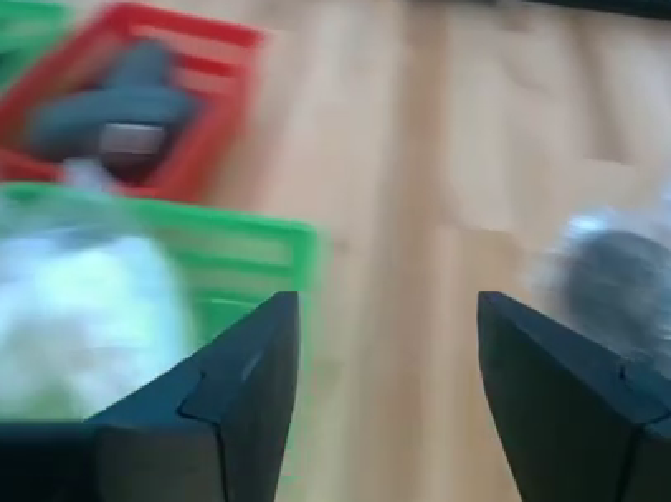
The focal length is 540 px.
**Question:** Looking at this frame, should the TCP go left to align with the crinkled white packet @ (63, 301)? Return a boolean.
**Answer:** True

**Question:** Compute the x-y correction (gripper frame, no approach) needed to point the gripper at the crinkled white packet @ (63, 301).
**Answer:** Shift 0.111 meters left and 0.035 meters down.

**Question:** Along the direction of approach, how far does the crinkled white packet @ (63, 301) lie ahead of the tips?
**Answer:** About 0.071 meters, forward only.

